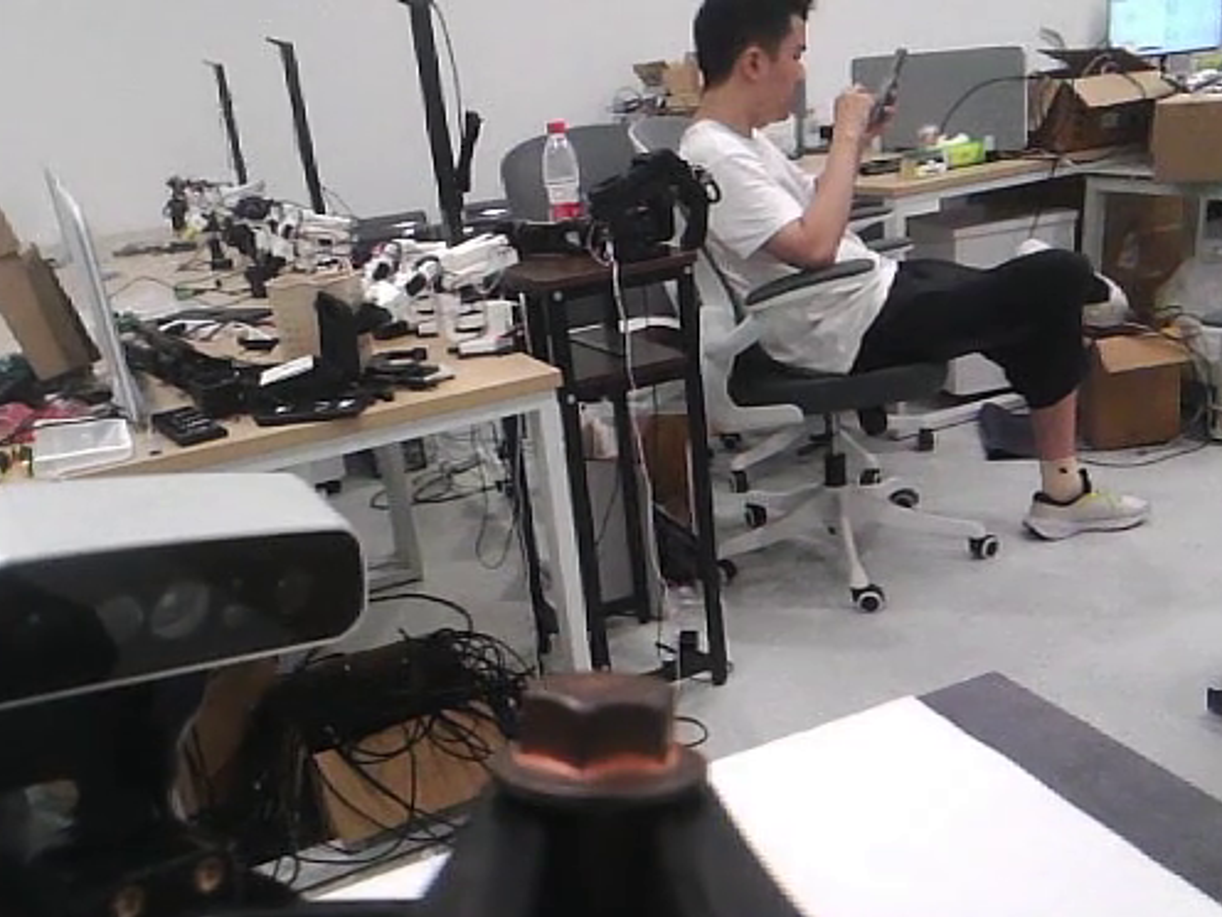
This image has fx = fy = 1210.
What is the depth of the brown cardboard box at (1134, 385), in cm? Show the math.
Real span ~ 28.6 cm
Edges: (1134, 336), (1134, 444)
Span in the image = 444 - 336 = 108 px
Distance from the camera = focal length * real span / span in the image = 1210 * 28.6 / 108 = 320.4 cm
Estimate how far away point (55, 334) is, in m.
2.05
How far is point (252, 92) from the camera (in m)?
4.09
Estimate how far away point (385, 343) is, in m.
2.04
